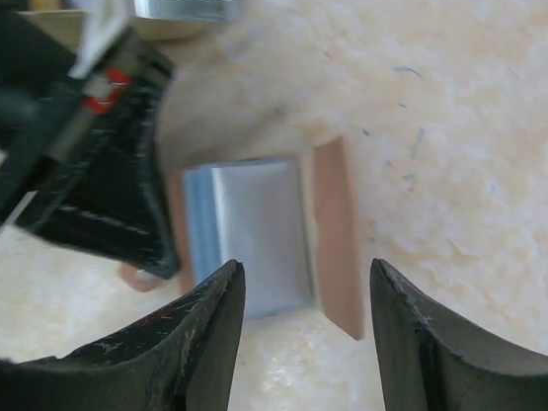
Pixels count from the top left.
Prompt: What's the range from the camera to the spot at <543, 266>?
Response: Roughly 0.297 meters.

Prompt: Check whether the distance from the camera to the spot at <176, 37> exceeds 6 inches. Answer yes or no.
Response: Yes.

